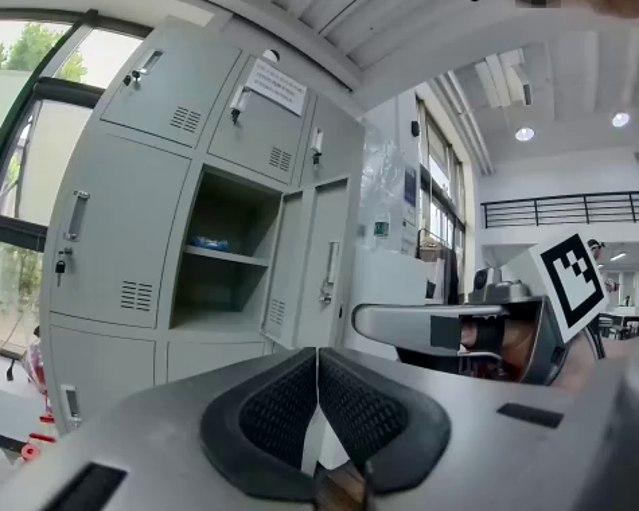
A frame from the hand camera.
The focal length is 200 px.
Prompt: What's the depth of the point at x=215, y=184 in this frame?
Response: 587 millimetres

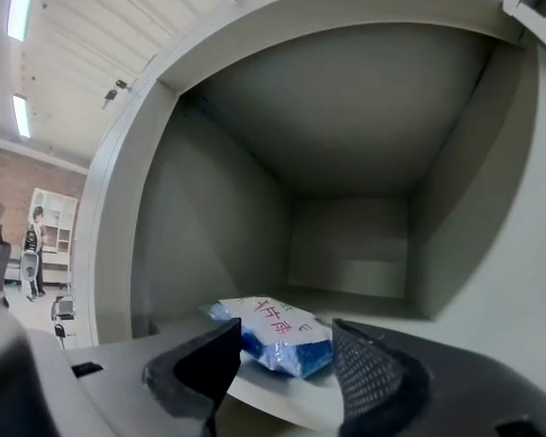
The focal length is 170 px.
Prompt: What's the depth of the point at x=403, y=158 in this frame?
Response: 201 millimetres

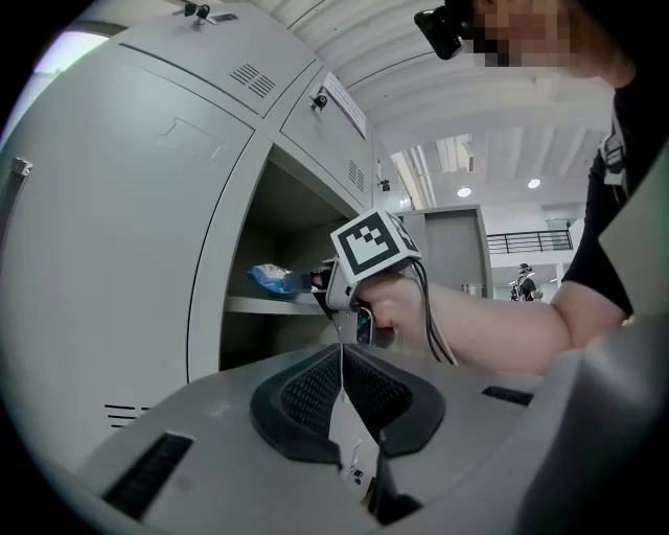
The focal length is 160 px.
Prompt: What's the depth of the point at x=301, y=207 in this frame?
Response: 357 millimetres

